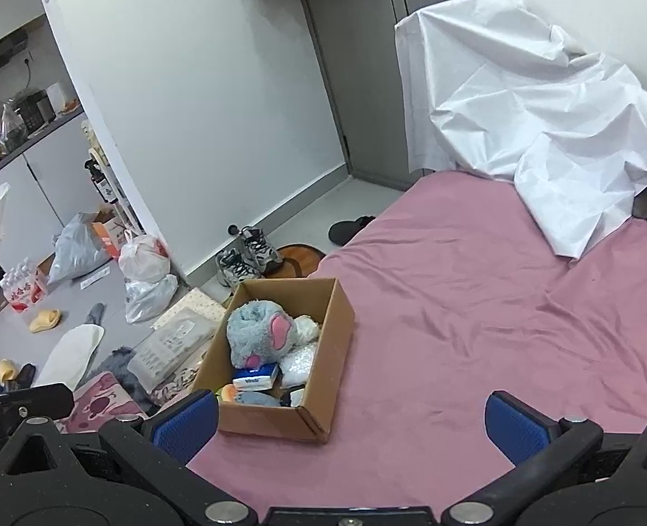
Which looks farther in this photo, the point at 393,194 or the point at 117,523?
the point at 393,194

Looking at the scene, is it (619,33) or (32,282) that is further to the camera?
(32,282)

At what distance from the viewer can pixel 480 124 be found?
31.75 inches

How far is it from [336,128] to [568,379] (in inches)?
64.04

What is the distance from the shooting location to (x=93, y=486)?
5.5 centimetres

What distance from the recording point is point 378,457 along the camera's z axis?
1.412 feet

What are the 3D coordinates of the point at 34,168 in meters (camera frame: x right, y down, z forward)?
(-1.684, -0.578, 1.951)

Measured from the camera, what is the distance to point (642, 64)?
72.7cm

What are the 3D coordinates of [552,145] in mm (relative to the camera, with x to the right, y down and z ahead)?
(462, -248, 737)

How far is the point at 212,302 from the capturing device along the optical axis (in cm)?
146.1

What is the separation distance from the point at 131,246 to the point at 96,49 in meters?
0.729

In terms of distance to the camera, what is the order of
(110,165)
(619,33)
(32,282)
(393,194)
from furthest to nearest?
(32,282) > (393,194) > (110,165) > (619,33)

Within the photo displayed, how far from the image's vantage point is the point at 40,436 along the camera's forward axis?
0.070 m

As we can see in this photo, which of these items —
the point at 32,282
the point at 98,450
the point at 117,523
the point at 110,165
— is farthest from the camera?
the point at 32,282

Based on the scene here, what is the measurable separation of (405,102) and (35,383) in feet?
5.782

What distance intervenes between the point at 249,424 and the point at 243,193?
1.284 m

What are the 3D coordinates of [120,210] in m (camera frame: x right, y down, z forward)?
(-0.902, -0.243, 1.690)

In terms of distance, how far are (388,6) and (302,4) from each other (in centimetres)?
43.3

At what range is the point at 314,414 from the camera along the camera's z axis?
430 mm

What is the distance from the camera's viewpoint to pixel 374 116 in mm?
1628

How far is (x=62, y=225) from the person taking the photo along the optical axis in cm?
218.7

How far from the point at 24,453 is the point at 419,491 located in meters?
0.408

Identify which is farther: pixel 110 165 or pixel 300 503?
pixel 110 165
